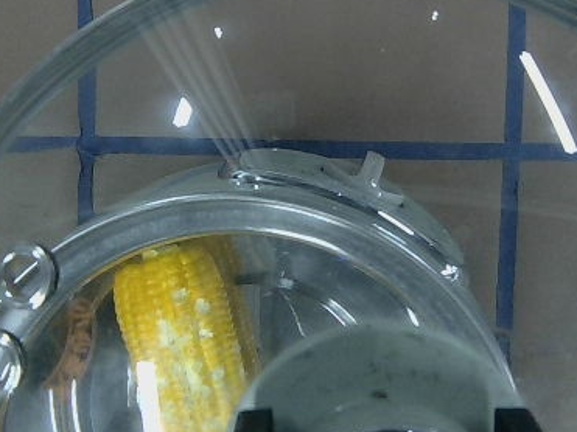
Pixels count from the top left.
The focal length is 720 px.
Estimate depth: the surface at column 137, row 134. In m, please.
Depth: 0.411 m.
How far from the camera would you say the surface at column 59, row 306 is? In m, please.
About 0.227 m.
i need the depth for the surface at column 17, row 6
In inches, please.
Somewhere near 15.9 in.
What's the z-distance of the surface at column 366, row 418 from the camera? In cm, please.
Maybe 13.7 cm.
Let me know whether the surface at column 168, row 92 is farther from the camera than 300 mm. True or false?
true
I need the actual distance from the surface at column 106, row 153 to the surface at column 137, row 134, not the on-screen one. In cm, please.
2.1 cm or so.
